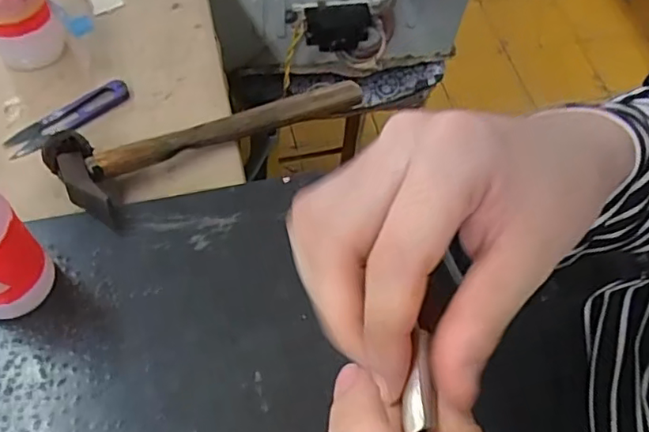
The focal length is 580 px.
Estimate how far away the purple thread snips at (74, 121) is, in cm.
45.4
